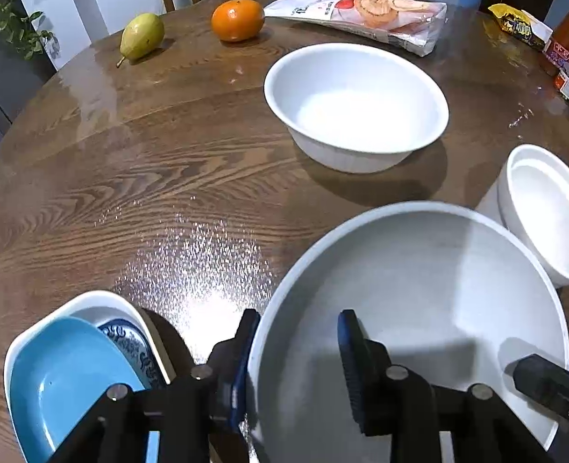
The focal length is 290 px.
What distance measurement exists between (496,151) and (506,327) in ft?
0.53

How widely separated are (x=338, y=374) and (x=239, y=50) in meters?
0.31

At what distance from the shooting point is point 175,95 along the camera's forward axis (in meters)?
0.23

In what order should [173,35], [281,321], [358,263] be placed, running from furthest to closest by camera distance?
[173,35], [358,263], [281,321]

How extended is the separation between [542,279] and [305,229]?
129 millimetres

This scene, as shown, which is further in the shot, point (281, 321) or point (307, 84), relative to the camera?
point (307, 84)

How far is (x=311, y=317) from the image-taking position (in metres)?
0.11

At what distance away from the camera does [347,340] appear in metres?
0.09

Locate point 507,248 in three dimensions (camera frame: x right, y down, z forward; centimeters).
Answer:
(9.8, 0.6, 9.9)

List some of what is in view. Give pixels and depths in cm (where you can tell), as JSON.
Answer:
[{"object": "round wooden tabletop", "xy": [138, 183], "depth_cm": 18.9}, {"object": "white dish", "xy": [91, 302], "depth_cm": 12.4}, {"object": "blue dish", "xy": [63, 389]}, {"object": "snack bag", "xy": [362, 17], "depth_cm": 23.6}, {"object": "large white bowl", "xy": [418, 314], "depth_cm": 12.8}, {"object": "pear", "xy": [142, 36], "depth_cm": 25.0}]

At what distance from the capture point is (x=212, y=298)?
150 millimetres

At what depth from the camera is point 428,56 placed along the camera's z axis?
256mm

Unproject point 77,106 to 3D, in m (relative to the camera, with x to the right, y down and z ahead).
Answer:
(-0.252, -0.153, 0.256)

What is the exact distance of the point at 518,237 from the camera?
9.9 centimetres

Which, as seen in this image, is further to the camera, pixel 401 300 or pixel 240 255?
pixel 240 255

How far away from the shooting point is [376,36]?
0.815 ft

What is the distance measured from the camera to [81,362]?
0.12m

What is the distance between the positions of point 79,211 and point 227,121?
0.451 ft
